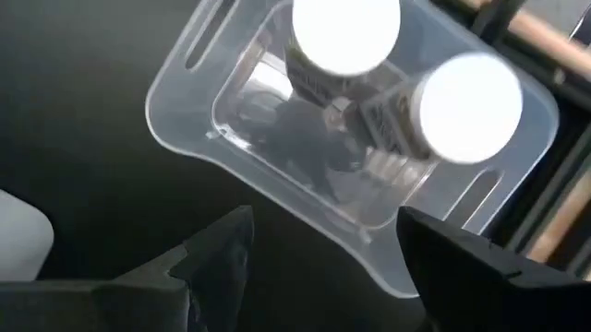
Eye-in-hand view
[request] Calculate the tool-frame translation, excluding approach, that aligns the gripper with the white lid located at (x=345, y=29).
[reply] 8 millimeters to the right, 67 millimeters up
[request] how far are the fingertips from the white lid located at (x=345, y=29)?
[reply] 78 millimeters
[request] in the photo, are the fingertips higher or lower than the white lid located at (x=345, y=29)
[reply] lower
